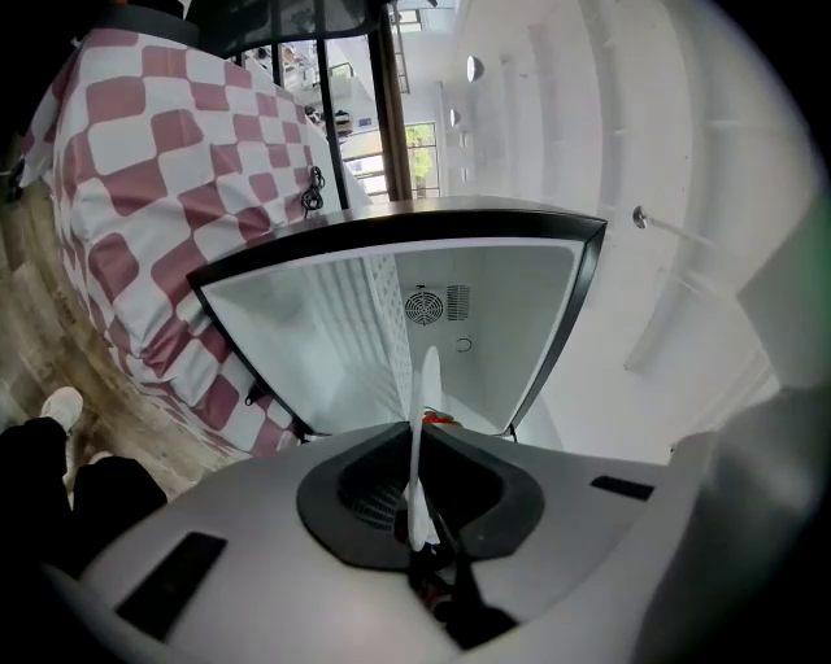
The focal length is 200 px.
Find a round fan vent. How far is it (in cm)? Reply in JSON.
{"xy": [425, 308], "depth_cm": 39.9}
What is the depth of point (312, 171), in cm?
47.6
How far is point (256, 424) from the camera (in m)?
0.278
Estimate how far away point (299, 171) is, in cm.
41.4
